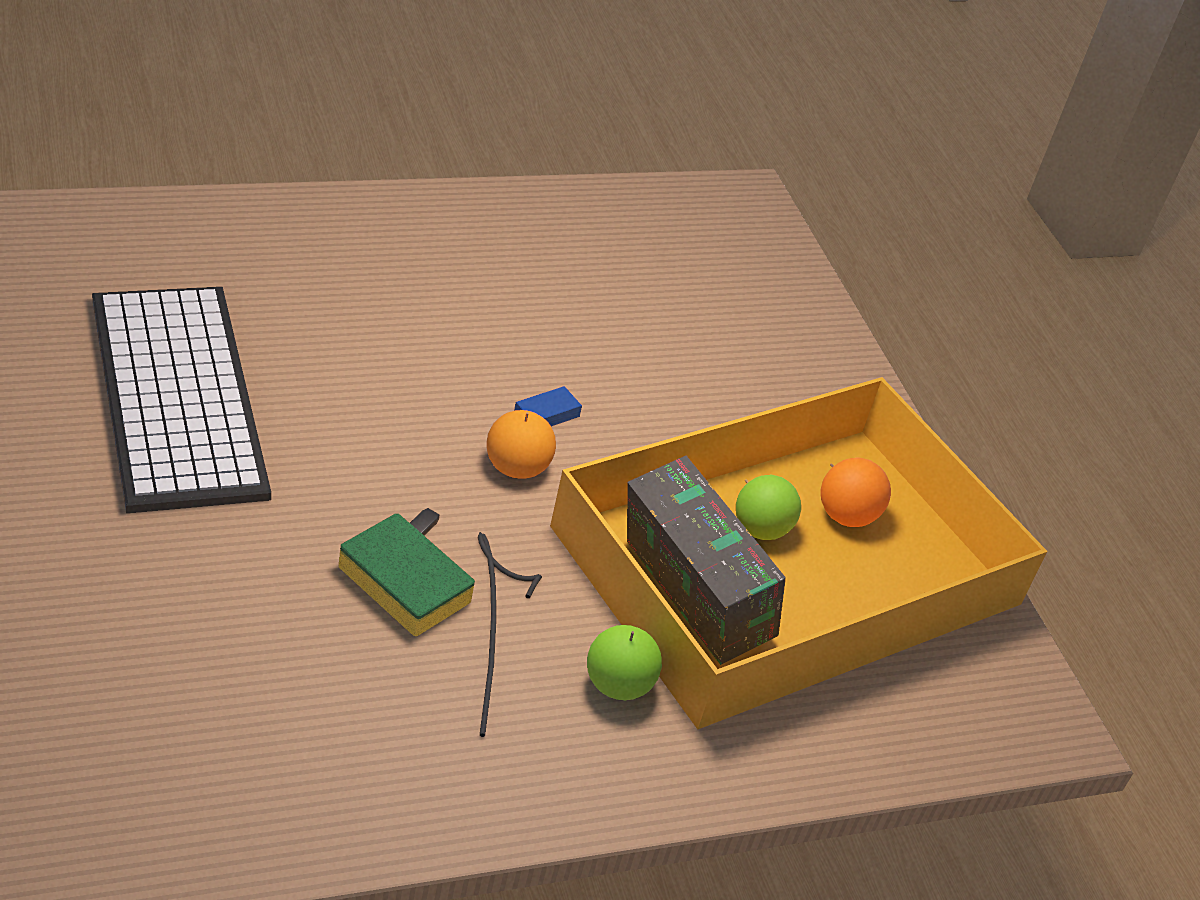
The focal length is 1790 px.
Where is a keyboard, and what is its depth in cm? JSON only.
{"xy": [178, 400], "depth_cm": 170.2}
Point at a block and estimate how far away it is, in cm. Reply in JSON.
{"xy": [552, 406], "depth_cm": 178.9}
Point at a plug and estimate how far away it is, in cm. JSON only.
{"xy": [425, 520], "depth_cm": 165.6}
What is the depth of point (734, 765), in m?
1.52
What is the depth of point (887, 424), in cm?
182.5
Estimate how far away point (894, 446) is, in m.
1.82
